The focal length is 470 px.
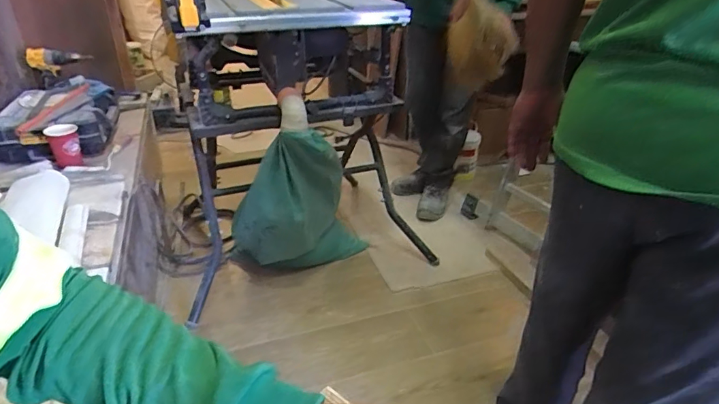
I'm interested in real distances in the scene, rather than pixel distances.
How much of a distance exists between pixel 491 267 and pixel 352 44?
0.934 metres

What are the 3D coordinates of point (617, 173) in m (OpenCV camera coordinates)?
(0.303, -0.034, 0.552)

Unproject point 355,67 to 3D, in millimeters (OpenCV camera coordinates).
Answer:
(-14, -498, 1743)

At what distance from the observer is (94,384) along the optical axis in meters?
0.328

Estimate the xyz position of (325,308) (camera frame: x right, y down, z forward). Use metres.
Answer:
(-0.108, 0.342, 1.509)

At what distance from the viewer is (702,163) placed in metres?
0.485

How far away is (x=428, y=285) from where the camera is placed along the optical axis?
1.676 m

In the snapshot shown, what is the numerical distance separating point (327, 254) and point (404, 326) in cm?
43.5

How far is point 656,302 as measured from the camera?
63.2cm

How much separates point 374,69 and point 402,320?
83.9 cm

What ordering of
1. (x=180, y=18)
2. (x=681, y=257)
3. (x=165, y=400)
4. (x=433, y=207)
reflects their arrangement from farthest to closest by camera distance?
(x=433, y=207), (x=180, y=18), (x=681, y=257), (x=165, y=400)

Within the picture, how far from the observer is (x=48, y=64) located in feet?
5.881

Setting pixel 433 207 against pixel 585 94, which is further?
pixel 433 207

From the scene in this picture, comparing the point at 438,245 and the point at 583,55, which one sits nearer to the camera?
the point at 583,55

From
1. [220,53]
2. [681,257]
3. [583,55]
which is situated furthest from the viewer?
[220,53]

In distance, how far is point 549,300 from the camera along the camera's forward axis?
833 mm

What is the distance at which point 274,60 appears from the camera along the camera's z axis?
1239mm

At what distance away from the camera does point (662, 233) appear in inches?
22.74

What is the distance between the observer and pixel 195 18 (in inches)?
42.44

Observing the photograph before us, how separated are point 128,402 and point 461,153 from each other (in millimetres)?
2166

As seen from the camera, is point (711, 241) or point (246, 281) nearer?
point (711, 241)

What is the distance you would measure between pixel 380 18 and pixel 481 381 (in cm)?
102.7

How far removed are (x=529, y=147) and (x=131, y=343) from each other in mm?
761
